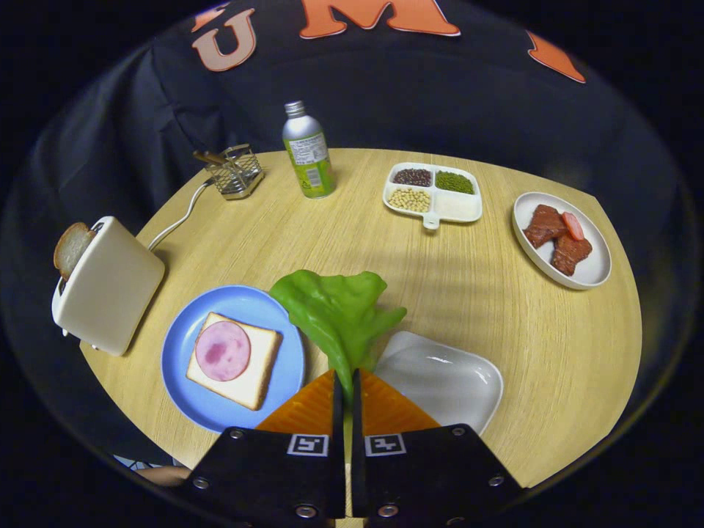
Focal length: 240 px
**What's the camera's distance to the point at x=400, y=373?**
21 cm

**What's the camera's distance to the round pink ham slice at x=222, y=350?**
23 cm

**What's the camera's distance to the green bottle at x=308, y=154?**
33 cm

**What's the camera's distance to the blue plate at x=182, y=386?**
21 cm

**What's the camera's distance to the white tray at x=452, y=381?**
19 cm

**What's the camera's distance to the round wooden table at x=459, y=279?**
28 cm

